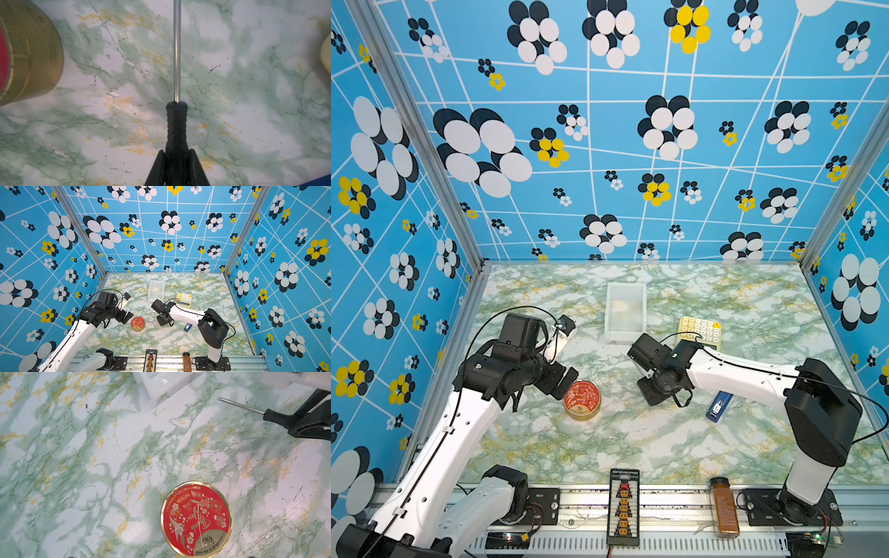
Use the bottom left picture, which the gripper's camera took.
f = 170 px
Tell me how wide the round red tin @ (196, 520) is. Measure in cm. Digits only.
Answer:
9.7
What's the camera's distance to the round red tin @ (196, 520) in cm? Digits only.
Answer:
23.9
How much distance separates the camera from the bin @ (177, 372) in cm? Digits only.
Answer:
27.8
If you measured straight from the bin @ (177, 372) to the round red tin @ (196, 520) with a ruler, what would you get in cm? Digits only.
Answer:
21.6
